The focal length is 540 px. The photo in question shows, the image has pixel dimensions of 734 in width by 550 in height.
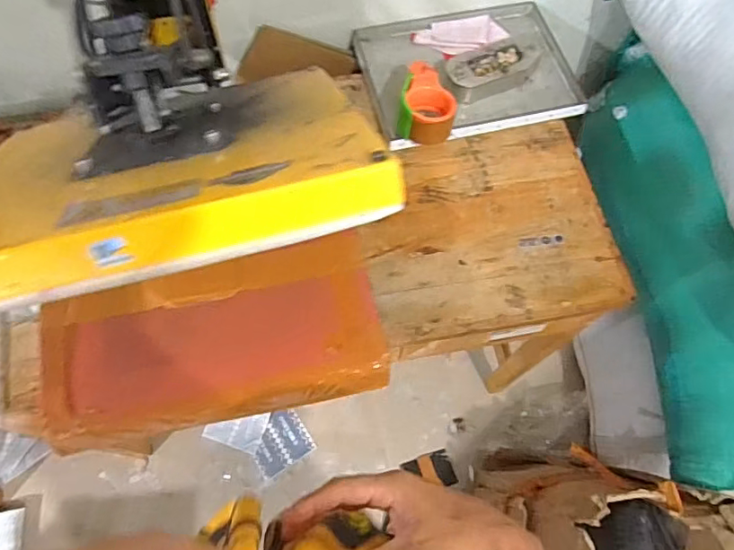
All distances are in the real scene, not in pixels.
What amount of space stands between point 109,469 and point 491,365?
1026 millimetres

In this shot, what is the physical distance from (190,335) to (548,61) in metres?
0.783

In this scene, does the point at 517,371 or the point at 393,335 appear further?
the point at 517,371

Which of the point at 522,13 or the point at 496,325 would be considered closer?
the point at 496,325

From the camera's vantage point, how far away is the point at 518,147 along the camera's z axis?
89.9cm

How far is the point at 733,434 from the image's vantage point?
98.0 centimetres

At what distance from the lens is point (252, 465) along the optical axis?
4.558 feet

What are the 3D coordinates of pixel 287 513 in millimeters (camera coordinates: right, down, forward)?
(-58, 176, 400)

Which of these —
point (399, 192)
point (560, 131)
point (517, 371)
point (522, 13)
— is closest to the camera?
point (399, 192)

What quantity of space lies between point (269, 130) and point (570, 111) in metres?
0.628

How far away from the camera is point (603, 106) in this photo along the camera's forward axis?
3.914 ft

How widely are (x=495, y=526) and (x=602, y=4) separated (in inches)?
42.16

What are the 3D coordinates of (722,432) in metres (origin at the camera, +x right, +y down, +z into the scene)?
(0.649, 0.286, 0.991)

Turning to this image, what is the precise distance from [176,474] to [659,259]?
123.9 cm

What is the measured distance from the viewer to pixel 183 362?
1.972 feet

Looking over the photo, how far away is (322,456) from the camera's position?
141.4cm

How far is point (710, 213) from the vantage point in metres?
0.957

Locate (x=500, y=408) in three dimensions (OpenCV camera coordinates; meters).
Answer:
(0.358, 0.357, 1.447)

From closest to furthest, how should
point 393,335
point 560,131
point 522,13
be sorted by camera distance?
point 393,335 → point 560,131 → point 522,13

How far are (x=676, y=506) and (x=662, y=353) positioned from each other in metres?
0.306

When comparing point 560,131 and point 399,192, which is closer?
point 399,192

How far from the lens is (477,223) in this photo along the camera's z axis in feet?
2.727

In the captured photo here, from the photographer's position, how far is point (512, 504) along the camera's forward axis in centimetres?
108.4
